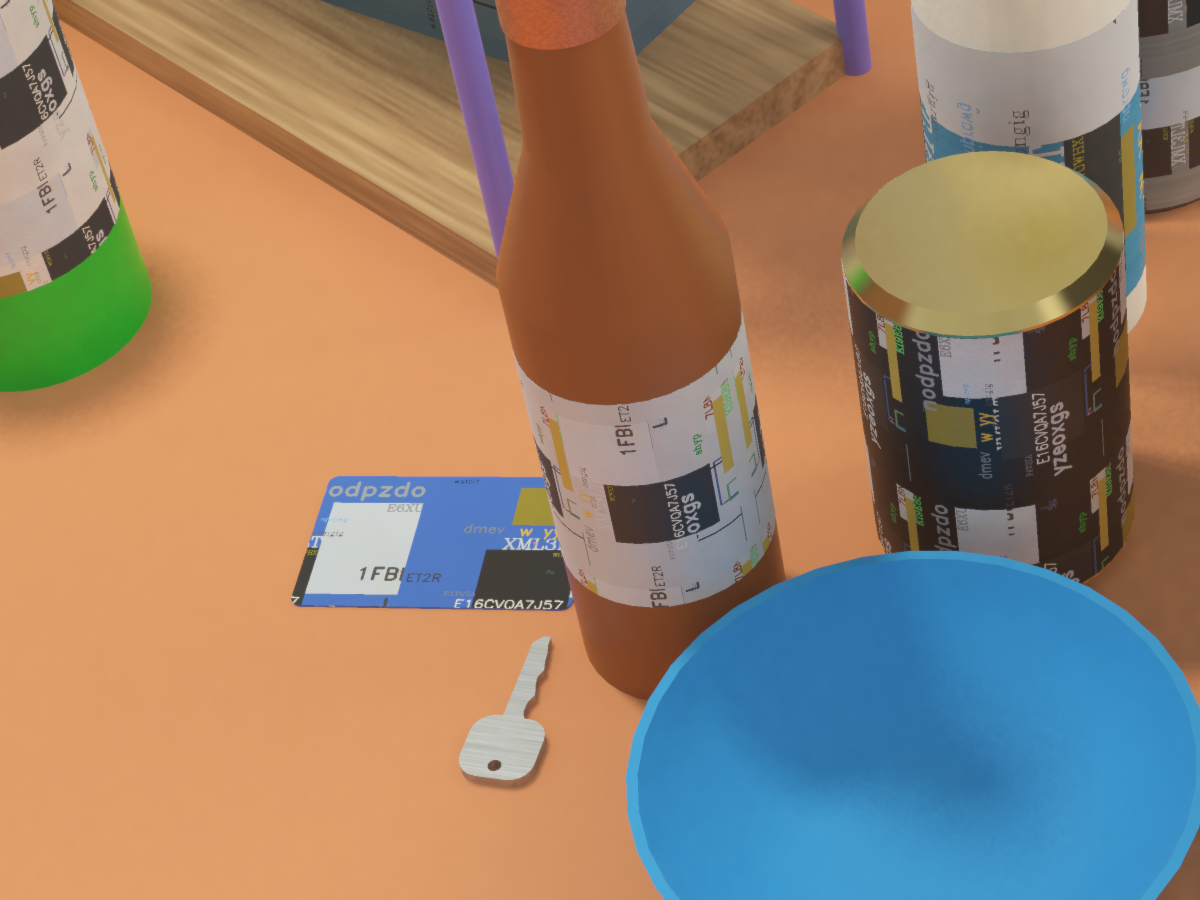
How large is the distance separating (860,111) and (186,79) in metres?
0.247

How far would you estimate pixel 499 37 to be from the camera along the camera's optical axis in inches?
38.75

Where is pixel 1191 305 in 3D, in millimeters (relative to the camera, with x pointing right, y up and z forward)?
(182, 45, 870)

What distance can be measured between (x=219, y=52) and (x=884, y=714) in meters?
0.402

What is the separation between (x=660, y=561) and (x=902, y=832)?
3.74 inches

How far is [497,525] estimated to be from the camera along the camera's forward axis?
84.8cm

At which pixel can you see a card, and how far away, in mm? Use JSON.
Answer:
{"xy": [434, 545], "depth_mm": 846}

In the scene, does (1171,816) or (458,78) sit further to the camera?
(458,78)

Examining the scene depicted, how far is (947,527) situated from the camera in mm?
772

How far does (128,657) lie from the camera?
83.3 cm

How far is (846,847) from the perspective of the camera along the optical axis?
73.7 centimetres

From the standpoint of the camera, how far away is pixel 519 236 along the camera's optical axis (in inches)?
27.34

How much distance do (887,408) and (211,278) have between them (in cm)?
29.3

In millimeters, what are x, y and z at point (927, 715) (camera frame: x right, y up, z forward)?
(88, -71, 760)

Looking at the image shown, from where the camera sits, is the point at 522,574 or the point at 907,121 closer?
the point at 522,574

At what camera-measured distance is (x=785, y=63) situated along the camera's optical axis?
96.6 centimetres

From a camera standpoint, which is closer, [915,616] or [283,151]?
[915,616]

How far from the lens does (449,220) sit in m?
0.933
